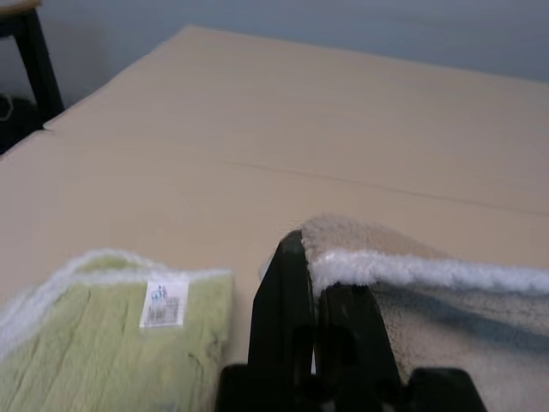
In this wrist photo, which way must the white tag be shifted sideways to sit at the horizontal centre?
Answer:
Right
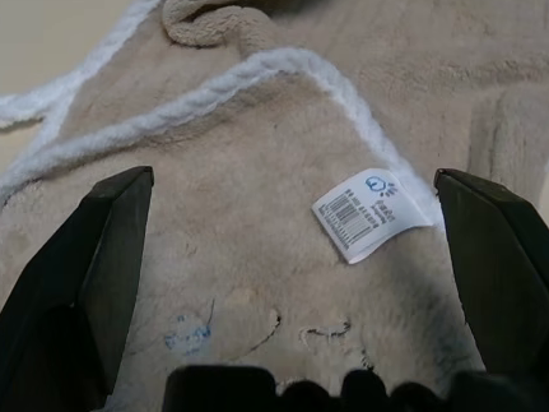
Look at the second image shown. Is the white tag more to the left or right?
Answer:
Right
